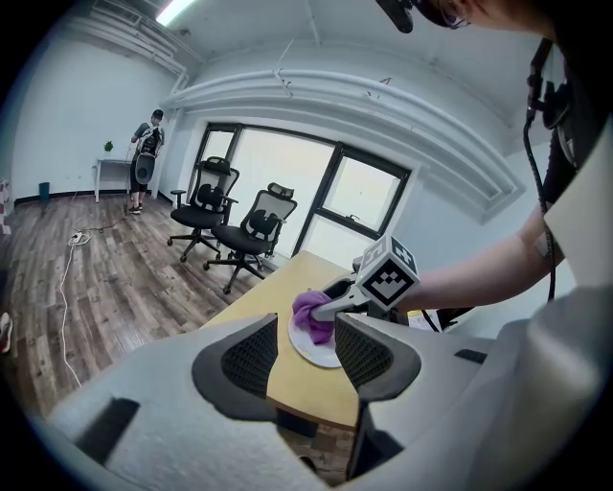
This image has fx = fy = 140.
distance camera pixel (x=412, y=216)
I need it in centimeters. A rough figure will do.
132 cm.

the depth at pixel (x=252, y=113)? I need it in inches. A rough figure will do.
60 in.

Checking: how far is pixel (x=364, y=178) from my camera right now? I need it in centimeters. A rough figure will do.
165 cm.

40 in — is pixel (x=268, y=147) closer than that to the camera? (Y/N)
N.

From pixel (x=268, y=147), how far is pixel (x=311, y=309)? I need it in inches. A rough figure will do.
91 in.

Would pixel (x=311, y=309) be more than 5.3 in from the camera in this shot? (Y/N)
Y.

